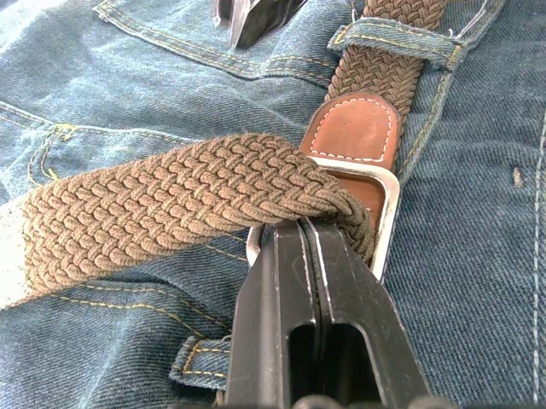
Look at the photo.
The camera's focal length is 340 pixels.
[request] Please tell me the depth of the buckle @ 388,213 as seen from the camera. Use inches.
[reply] 3.8 in
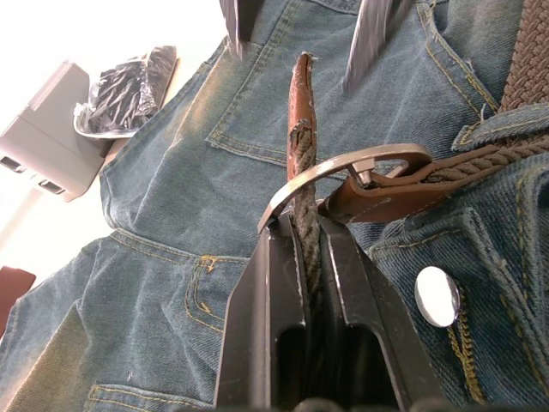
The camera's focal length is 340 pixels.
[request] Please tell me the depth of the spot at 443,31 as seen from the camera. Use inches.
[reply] 6.9 in
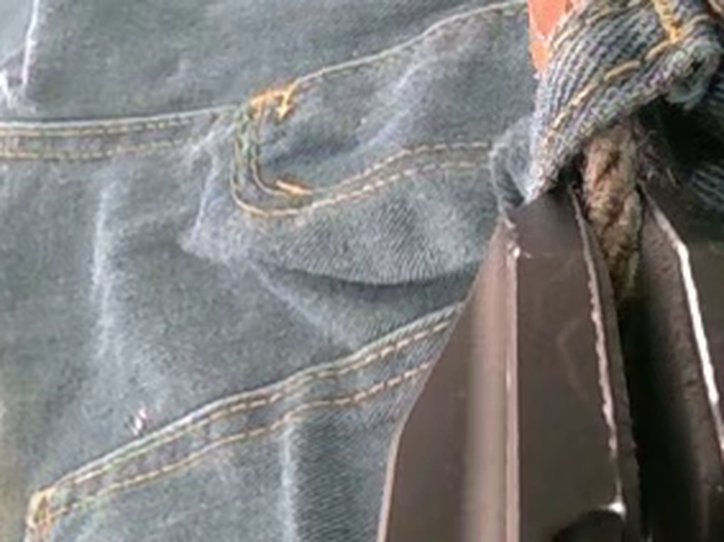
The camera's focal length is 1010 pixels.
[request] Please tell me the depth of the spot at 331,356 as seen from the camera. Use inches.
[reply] 7.7 in
